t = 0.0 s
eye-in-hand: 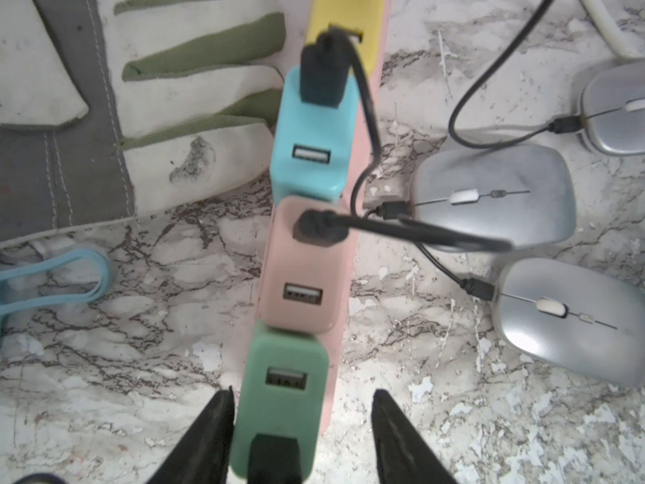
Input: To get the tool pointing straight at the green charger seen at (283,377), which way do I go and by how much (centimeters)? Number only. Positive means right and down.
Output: [-0.4, -1.7]
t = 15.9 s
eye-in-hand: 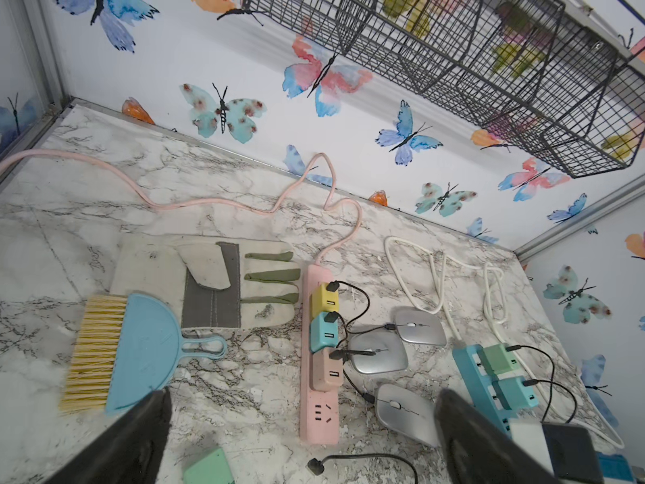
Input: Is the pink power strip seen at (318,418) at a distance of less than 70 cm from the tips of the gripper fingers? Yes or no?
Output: yes
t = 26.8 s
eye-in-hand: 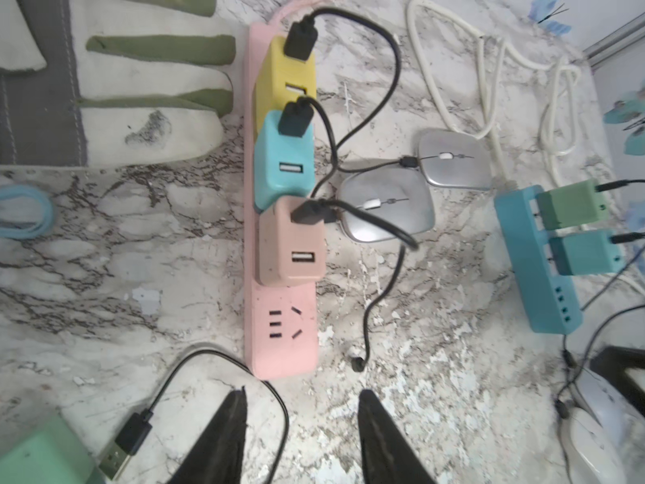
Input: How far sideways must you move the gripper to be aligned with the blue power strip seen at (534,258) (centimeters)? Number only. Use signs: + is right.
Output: 26.8
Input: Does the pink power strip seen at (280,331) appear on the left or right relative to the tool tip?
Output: left
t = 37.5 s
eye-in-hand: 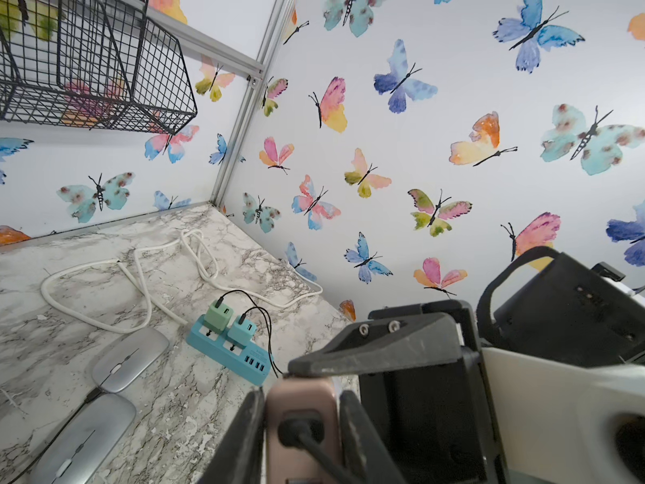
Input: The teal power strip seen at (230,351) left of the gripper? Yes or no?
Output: yes
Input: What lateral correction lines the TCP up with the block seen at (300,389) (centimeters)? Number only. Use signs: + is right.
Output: 0.1
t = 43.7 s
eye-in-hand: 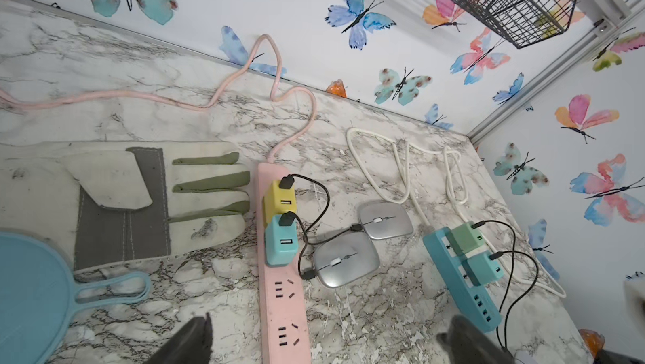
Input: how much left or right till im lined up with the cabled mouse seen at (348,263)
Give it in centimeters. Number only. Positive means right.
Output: 3.1
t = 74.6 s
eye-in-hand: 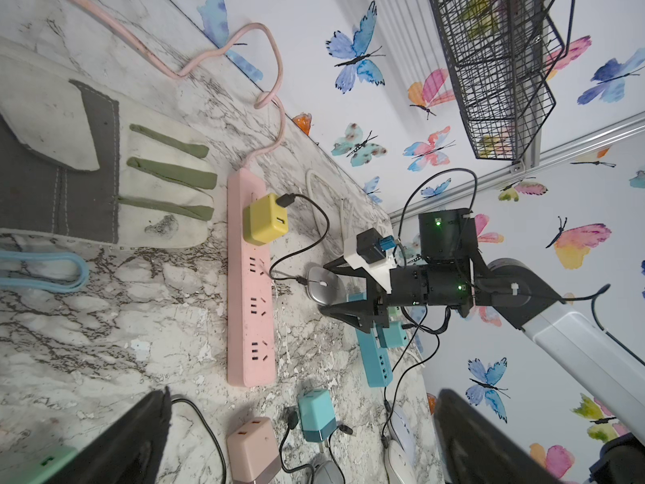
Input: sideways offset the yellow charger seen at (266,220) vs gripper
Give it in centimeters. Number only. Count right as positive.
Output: -3.2
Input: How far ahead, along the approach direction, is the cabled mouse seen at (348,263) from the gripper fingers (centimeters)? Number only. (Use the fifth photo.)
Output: 21.1
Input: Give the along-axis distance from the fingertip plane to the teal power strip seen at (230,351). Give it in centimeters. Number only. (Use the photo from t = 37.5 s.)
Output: 29.1
